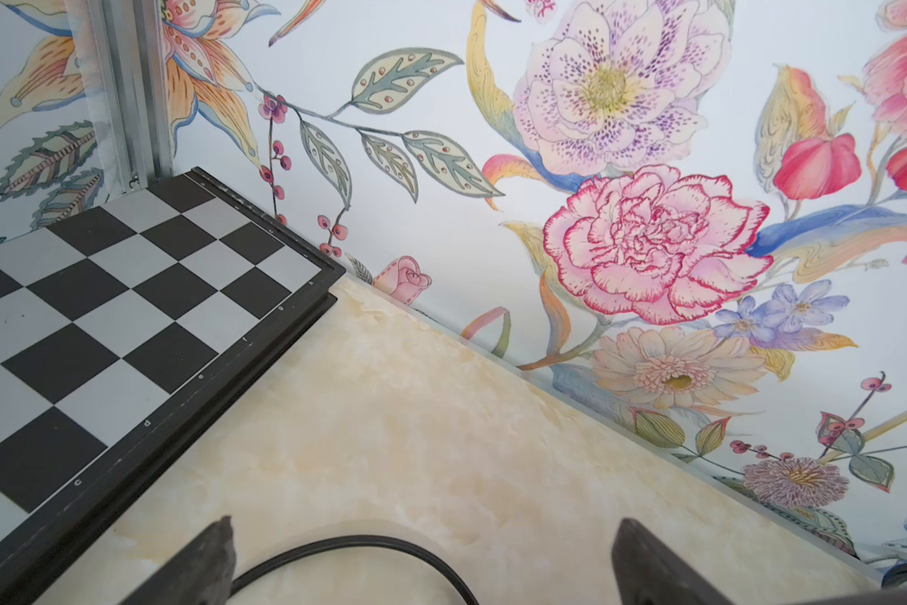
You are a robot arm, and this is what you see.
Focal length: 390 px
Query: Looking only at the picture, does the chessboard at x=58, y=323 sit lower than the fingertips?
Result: no
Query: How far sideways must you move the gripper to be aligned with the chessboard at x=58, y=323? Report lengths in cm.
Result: left by 20.8
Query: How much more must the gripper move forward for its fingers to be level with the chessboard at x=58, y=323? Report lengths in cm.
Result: 13.4
